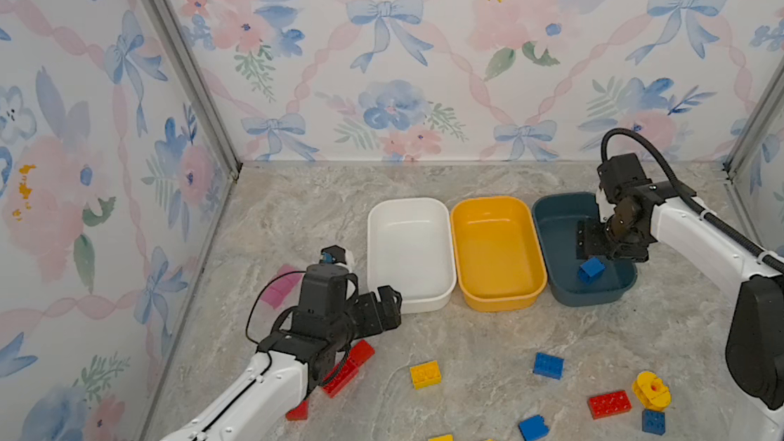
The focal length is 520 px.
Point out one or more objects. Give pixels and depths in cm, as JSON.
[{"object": "yellow duck lego", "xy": [648, 387], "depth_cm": 87.2}, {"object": "yellow plastic container", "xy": [497, 247], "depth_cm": 107.0}, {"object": "small blue lego brick", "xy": [654, 421], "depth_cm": 84.6}]
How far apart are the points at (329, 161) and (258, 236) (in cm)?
25.4
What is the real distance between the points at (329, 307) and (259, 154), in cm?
68.9
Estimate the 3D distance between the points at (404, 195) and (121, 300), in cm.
57.1
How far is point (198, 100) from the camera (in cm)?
108.3
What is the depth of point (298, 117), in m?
1.168
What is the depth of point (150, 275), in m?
0.944
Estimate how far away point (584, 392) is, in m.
0.898
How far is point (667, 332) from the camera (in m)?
0.968
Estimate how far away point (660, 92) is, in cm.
111.7
